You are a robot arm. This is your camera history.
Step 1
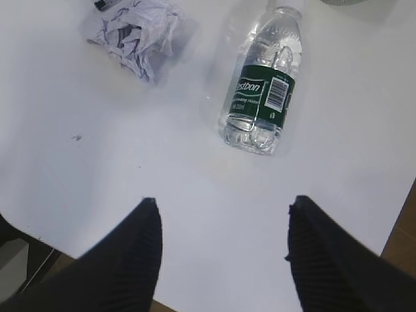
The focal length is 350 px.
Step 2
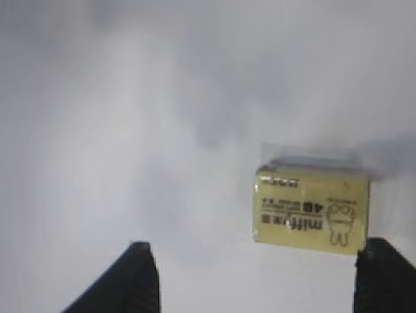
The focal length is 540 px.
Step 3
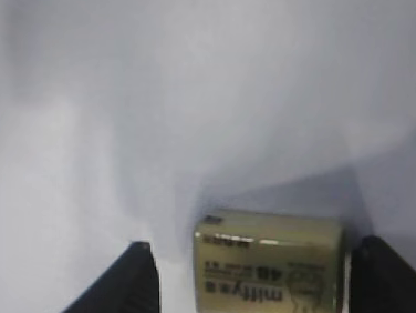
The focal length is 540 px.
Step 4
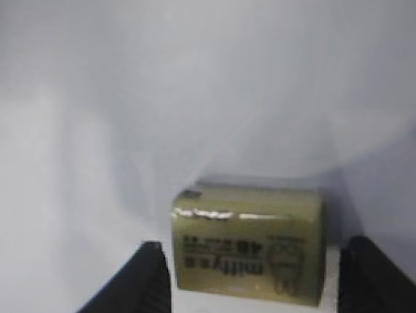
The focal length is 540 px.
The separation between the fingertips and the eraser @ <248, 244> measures 16 mm.
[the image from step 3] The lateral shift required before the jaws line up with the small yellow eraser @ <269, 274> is 3 mm right.
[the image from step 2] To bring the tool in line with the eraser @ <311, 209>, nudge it right.
